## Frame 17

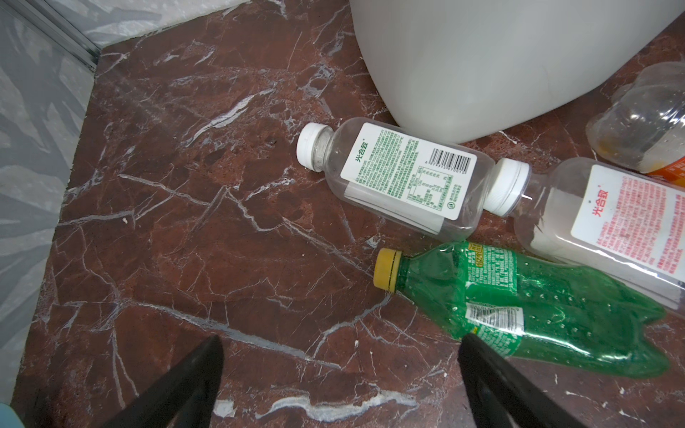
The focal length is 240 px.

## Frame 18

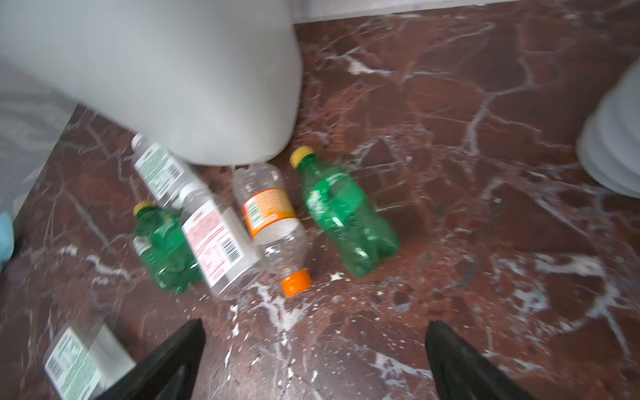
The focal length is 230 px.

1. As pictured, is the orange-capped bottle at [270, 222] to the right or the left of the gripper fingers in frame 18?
Left.
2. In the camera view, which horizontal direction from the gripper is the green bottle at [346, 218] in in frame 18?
Right.
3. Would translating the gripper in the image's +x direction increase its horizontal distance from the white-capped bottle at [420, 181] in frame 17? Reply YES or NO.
NO.
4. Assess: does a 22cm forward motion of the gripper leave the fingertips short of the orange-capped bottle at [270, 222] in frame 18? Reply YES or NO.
NO.
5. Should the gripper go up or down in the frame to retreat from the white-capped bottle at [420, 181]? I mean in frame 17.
Down.
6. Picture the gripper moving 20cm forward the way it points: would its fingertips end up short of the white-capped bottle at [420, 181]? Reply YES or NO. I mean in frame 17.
NO.
